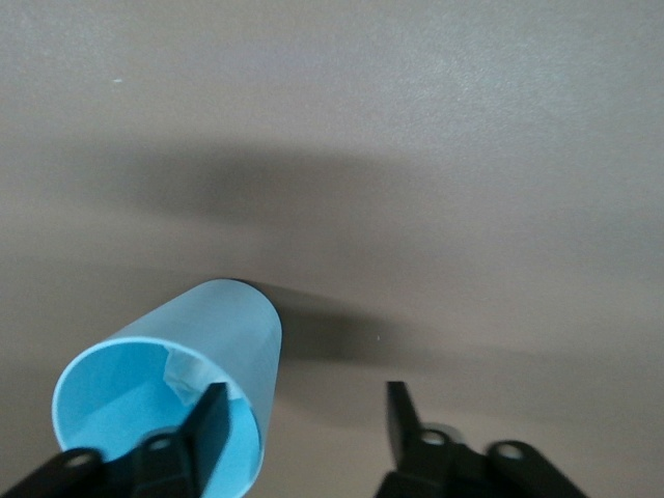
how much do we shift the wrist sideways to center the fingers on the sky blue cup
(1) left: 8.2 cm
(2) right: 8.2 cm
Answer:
(1)
